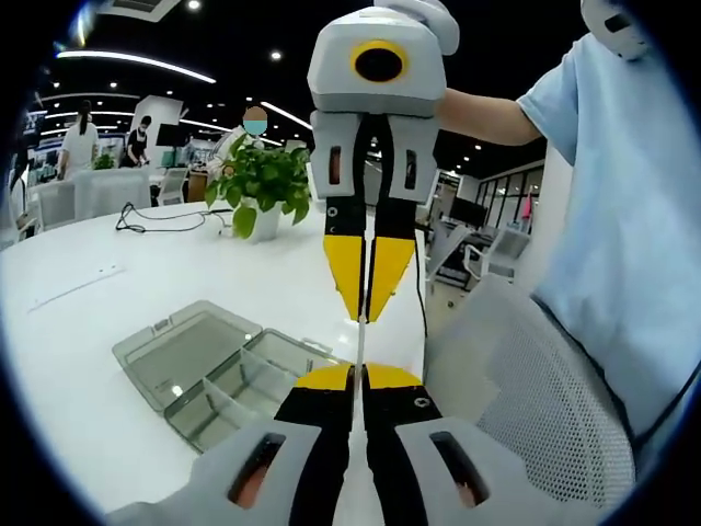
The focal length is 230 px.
1. Given 250 mm, is the box at pixel x=219, y=367 nearer the camera than that?
yes
2. Given pixel x=443, y=381 and pixel x=259, y=229, return the one closer to the camera.
pixel x=443, y=381
3. What is the distance between the camera and pixel x=254, y=99?
approx. 3663 mm
4. Compare pixel x=497, y=213 with pixel x=506, y=267: which one is closer to the camera?
pixel x=506, y=267
